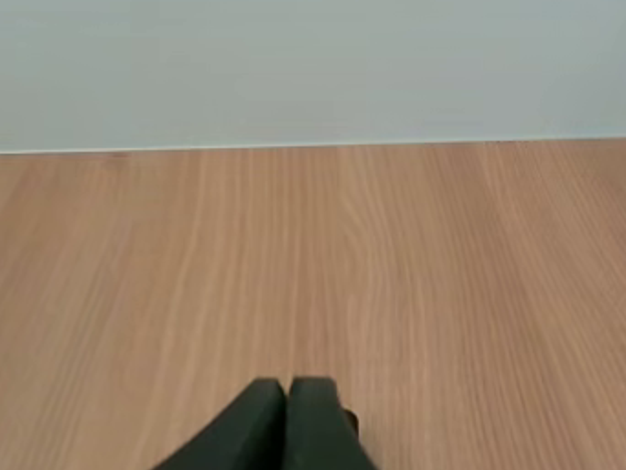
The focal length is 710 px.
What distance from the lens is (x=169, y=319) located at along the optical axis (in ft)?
1.048

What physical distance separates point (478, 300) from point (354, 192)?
0.105 metres

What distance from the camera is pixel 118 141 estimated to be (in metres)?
0.435

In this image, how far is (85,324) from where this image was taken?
319mm

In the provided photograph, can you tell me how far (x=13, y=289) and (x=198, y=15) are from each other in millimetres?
169

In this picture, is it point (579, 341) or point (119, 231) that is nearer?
point (579, 341)

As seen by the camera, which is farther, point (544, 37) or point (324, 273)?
point (544, 37)

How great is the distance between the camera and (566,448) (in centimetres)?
25.4

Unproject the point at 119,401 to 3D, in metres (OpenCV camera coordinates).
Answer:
(-0.075, 0.065, 0.284)

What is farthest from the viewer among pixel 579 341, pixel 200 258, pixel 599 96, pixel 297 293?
pixel 599 96

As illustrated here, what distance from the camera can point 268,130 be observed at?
0.430 metres

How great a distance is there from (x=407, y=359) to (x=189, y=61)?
0.700 feet

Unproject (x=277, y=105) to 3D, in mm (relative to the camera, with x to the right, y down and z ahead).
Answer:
(-21, -77, 419)

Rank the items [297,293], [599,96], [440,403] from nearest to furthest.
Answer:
1. [440,403]
2. [297,293]
3. [599,96]

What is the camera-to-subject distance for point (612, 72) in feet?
1.327

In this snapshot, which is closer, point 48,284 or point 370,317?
point 370,317

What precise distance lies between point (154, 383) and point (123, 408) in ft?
0.052

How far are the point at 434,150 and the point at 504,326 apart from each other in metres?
0.151

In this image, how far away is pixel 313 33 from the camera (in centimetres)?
39.1

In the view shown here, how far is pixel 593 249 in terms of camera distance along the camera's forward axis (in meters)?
0.346

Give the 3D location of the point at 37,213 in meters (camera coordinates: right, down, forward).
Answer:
(-0.146, -0.012, 0.389)

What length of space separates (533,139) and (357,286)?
0.175 m

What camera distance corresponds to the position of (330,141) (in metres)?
0.436
